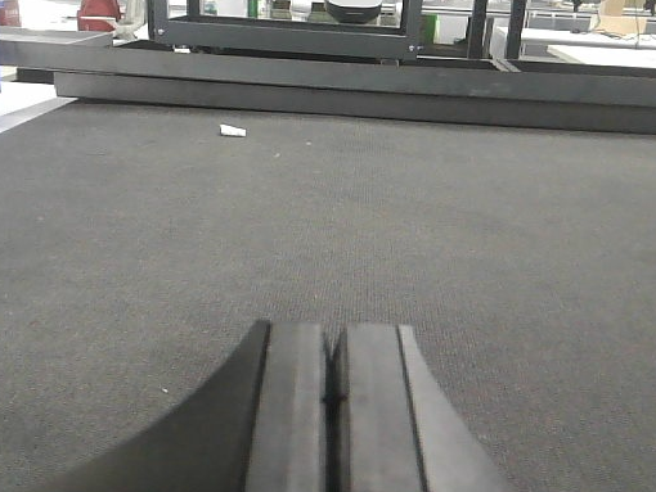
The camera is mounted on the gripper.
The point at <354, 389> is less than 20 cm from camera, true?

yes

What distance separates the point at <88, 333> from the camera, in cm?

Its depth is about 38.3 cm.

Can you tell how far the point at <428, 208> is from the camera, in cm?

Close to 61.7 cm.

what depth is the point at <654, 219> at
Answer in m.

The camera is 0.626 m from the point at <654, 219>.

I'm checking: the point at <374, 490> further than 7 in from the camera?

no

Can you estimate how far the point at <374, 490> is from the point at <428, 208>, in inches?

Around 21.7 in.

